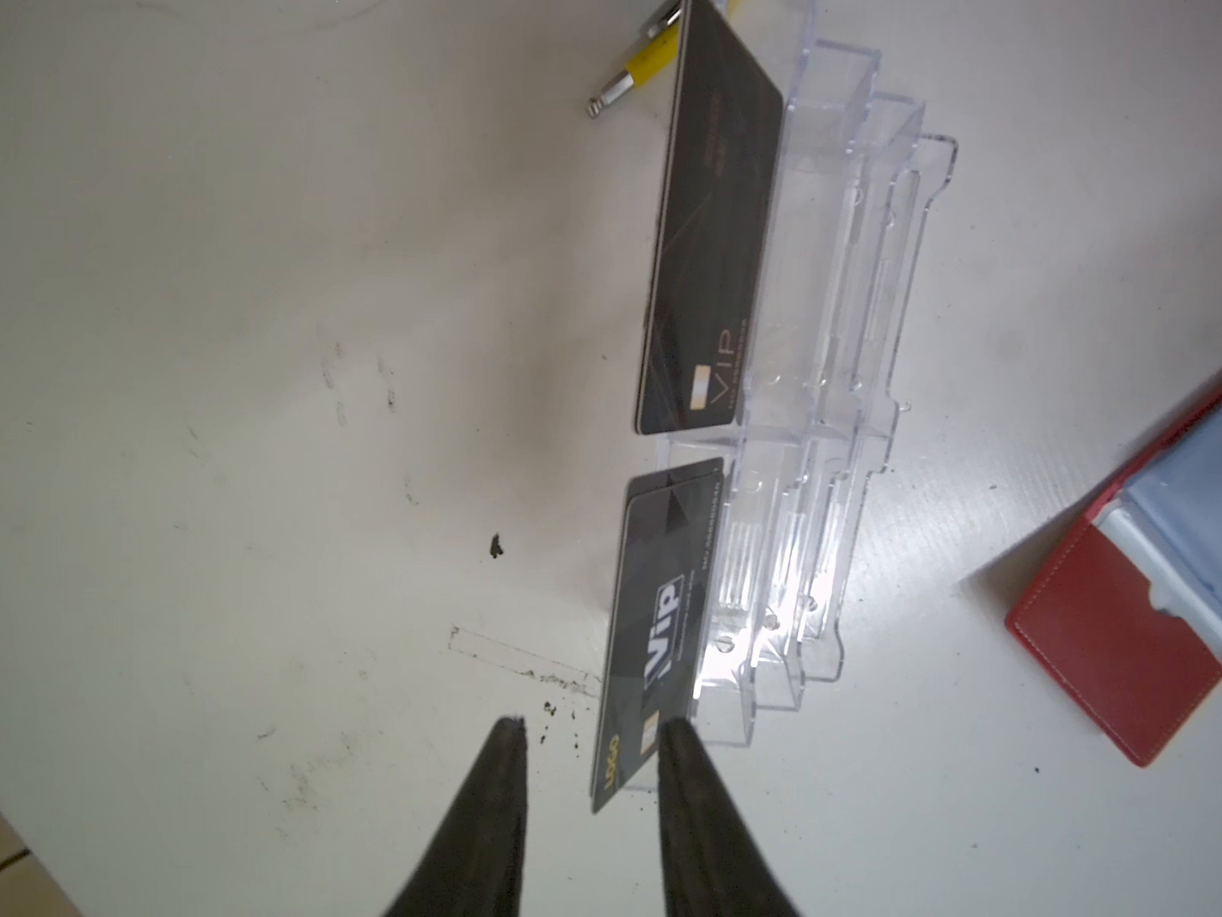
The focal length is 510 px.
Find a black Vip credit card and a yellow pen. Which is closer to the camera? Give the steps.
Black Vip credit card: at (655, 632), depth ≈ 14.1 cm
Yellow pen: at (661, 52), depth ≈ 19.6 cm
Comparison: 14.1 < 19.6
Closer to the camera: black Vip credit card
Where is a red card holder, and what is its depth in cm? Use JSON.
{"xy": [1129, 660], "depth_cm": 23.3}
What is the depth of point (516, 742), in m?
0.09
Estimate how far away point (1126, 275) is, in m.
0.21
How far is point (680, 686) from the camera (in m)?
0.16
